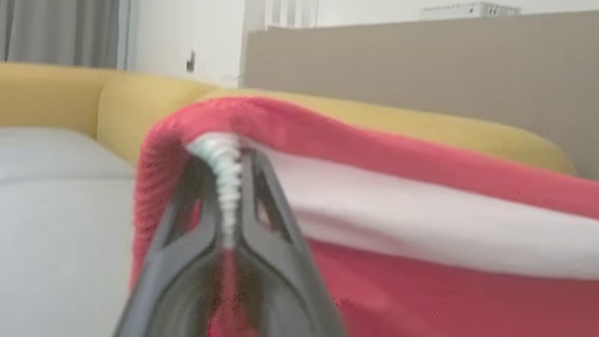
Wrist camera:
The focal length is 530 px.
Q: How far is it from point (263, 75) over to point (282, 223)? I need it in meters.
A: 1.86 meters.
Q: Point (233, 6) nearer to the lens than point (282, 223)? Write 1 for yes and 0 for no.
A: 0
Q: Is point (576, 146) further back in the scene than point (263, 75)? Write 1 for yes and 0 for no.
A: 0
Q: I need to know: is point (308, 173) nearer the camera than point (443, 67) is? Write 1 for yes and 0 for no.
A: 1
